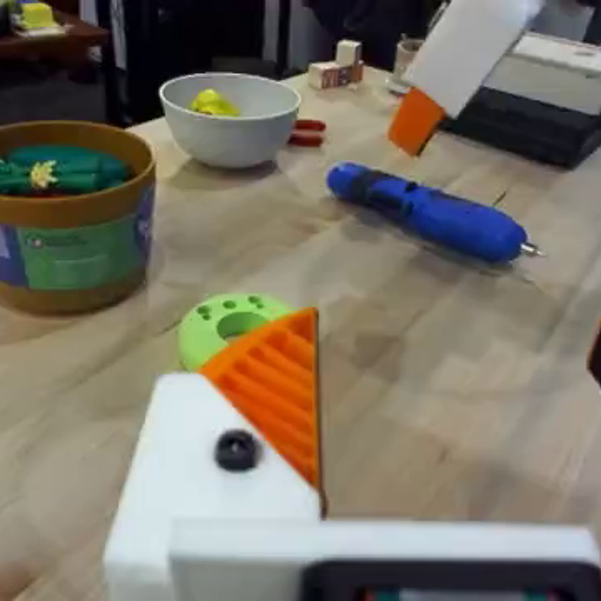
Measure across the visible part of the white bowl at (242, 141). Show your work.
Physical size ≈ 13.1 cm
Edges: (167, 121), (294, 121)
Apparent size = 294 - 167 = 127 px
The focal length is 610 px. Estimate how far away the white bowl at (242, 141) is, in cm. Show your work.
Depth = focal length × physical size / apparent size = 610 × 13.1 / 127 = 62.9 cm
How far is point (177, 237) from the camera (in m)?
0.55
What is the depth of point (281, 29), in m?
2.49
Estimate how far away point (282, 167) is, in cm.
69.0
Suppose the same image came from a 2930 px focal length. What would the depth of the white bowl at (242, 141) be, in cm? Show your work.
Depth = focal length × physical size / apparent size = 2930 × 13.1 / 127 = 302.2 cm
